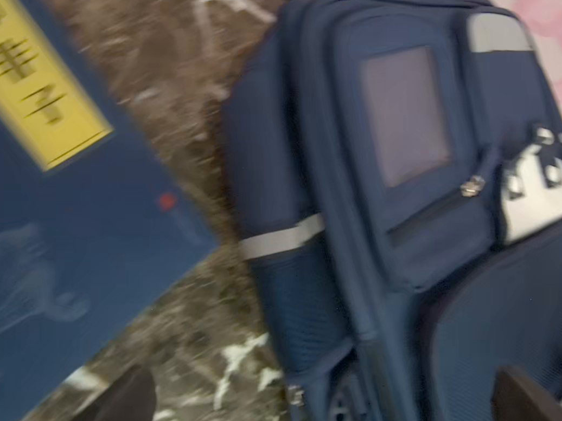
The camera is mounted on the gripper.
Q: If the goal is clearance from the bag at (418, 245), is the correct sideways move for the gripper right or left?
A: left
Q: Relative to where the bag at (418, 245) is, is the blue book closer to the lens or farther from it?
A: closer
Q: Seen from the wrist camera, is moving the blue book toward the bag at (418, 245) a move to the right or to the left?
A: right
